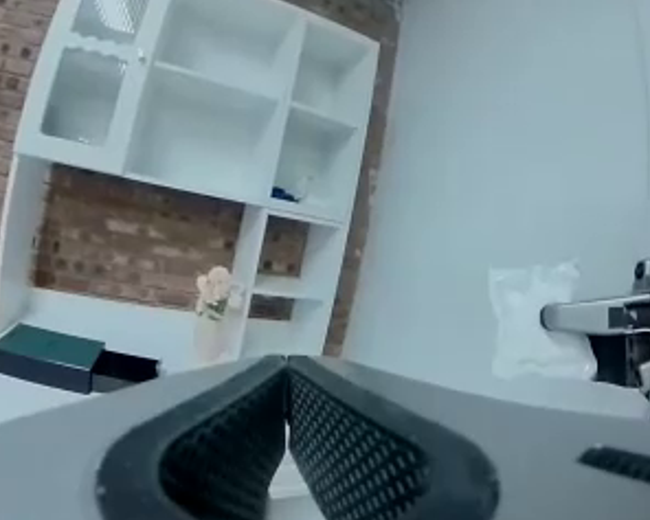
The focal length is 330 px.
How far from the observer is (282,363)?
110 millimetres

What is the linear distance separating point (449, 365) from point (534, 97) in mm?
902

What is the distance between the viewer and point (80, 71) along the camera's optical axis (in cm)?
61.5

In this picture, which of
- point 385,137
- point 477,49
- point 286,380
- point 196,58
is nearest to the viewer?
point 286,380

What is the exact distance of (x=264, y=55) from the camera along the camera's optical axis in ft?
3.477

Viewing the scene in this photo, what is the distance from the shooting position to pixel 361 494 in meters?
0.081

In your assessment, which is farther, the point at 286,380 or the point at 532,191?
the point at 532,191

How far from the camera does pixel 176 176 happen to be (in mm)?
1010

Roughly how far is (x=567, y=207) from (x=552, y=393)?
0.498 m

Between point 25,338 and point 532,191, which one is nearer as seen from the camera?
point 25,338

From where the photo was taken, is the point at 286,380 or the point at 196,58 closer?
the point at 286,380

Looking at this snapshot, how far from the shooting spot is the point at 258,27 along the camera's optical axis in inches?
37.85

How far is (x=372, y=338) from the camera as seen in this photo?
1.433m

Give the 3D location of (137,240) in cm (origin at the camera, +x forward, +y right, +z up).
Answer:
(105.7, -65.6, 5.3)

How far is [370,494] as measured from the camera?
0.079m

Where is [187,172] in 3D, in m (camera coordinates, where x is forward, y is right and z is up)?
(1.024, -0.460, 0.288)

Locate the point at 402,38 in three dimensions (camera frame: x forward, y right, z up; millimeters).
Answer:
(1397, 414, 1065)

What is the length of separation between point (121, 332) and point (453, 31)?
1.715m

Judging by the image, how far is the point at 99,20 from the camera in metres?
0.601

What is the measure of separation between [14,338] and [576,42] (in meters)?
1.716

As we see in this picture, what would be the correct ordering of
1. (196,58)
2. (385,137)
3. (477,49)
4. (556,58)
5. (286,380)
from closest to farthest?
(286,380), (556,58), (196,58), (477,49), (385,137)

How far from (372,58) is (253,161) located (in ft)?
1.833

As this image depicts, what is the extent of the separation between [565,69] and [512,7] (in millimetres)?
350
